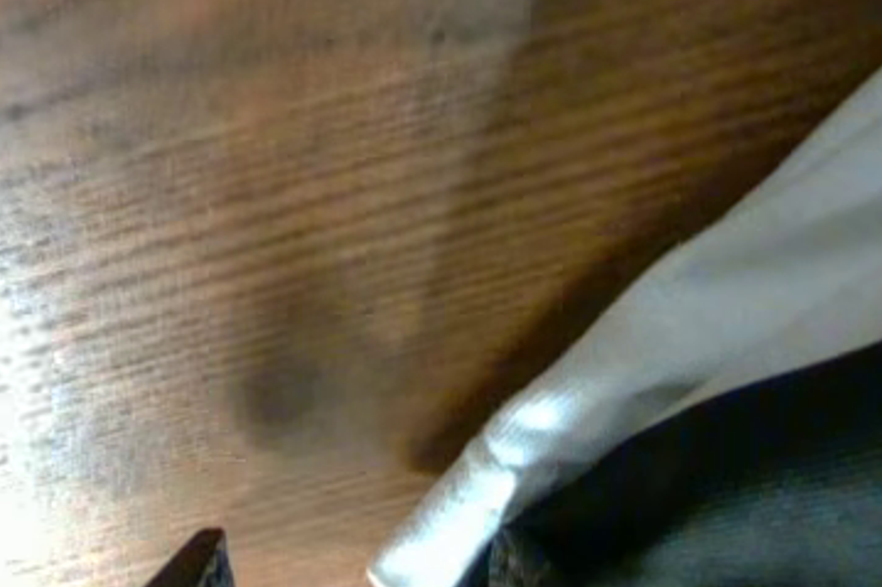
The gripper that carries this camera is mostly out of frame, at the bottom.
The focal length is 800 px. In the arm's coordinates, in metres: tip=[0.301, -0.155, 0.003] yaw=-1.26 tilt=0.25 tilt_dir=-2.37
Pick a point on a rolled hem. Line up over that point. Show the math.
Rolled hem: at (438, 536)
Spot straight below the gripper: (350, 472)
Gap right in the picture ≈ 0.009 m
Gap up in the picture ≈ 0.003 m
Picture right, in the arm's axes = (cos(yaw), sin(yaw)) = (cos(-1.26), sin(-1.26)) = (0.306, -0.952)
Picture up, in the arm's axes = (-sin(yaw), cos(yaw)) = (0.952, 0.306)
Move = gap right × picture right + gap up × picture up = 0.009 × (0.306, -0.952) + 0.003 × (0.952, 0.306) = (0.006, -0.008) m
New position = tip + move = (0.301, -0.155) + (0.006, -0.008) = (0.307, -0.163) m
Distance to move = √(0.006² + (-0.008)²) = 0.010 m
Lined up before the move (within 0.02 m)? 0.010 < 0.02, so yes
